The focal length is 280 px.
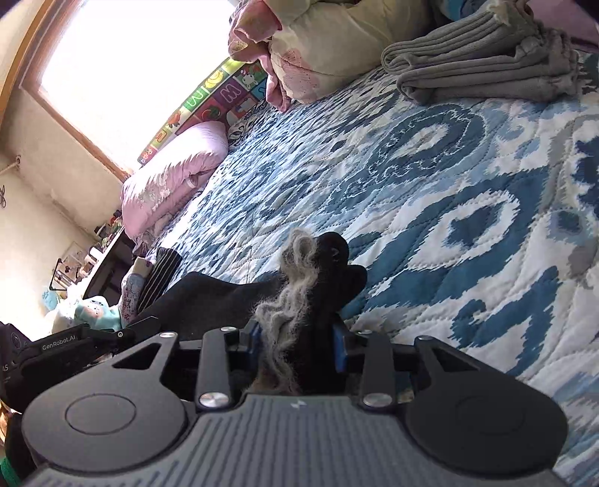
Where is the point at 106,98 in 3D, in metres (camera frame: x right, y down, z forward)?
(-1.313, -1.069, 1.374)

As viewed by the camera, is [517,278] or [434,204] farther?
[434,204]

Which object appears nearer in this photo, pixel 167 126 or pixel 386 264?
pixel 386 264

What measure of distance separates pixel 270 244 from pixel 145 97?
70.20 inches

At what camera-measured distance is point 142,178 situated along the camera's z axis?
1277 millimetres

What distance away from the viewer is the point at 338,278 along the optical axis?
0.125 meters

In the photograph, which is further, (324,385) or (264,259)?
(264,259)

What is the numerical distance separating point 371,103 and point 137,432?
425 mm

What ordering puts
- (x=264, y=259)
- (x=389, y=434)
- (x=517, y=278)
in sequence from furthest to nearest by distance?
(x=264, y=259), (x=517, y=278), (x=389, y=434)

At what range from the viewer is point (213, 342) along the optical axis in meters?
0.084

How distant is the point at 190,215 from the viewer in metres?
1.003

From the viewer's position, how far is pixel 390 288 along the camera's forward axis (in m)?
0.162

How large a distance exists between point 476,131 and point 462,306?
0.468ft

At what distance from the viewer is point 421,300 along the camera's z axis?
140 millimetres

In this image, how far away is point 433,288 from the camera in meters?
0.139

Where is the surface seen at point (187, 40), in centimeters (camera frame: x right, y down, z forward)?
(-68.1, -134.2, 128.1)

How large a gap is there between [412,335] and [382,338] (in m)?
0.055

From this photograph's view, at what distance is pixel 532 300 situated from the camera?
3.53 inches

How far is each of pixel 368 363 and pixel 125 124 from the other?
6.821 feet

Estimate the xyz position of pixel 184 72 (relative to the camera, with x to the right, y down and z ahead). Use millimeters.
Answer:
(-704, -1141, 1392)

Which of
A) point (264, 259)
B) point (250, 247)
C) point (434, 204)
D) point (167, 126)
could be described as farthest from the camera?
point (167, 126)

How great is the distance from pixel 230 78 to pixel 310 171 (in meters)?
1.447

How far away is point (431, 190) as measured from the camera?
0.583 feet
